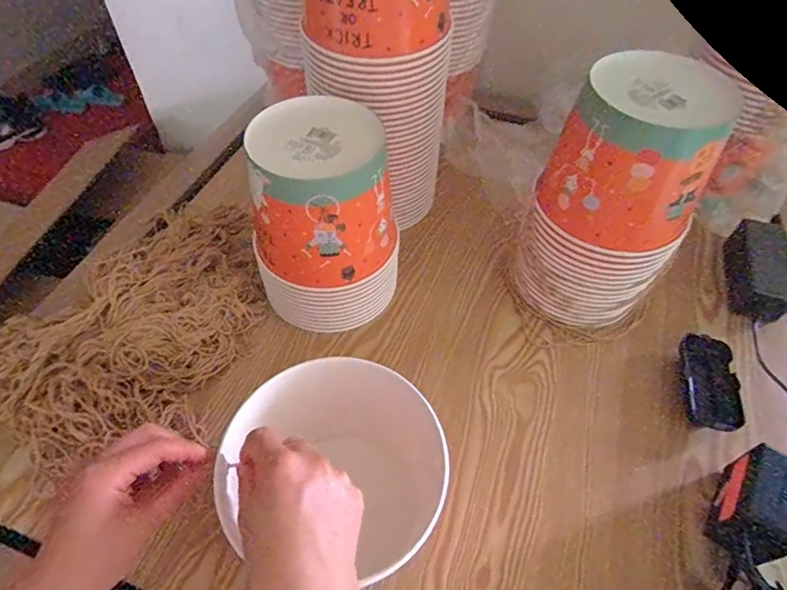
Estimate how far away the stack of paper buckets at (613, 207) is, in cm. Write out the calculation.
Endpoints: (685, 56), (558, 323)
Actual span ≈ 31.3 cm
Span in pixels = √((685 - 558)² + (323 - 56)²) = 296 px
Focal length ≈ 490 px
Distance from the camera = focal length × actual span / span in pixels = 490 × 31.3 / 296 = 51.8 cm
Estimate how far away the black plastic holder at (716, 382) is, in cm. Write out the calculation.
Endpoints: (703, 334), (717, 431)
Actual span ≈ 10.7 cm
Span in pixels = √((717 - 703)² + (431 - 334)²) = 98 px
Distance from the camera = focal length × actual span / span in pixels = 490 × 10.7 / 98 = 53.5 cm
